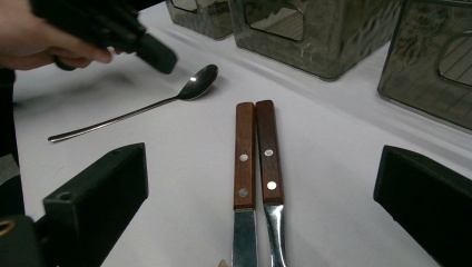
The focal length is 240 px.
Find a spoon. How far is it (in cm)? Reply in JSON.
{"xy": [197, 86], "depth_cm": 24.2}
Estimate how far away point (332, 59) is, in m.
0.213
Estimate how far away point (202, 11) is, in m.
0.329
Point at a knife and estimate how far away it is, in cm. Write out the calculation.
Pixel: (269, 158)
Edges: (262, 184), (282, 182)
Size in the image = sqrt((282 - 262)^2 + (184 - 182)^2) = 20 px
Physical size ≈ 1.3 cm
Depth = focal length * physical size / size in the image = 240 * 1.3 / 20 = 15.6 cm
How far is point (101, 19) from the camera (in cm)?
22.0
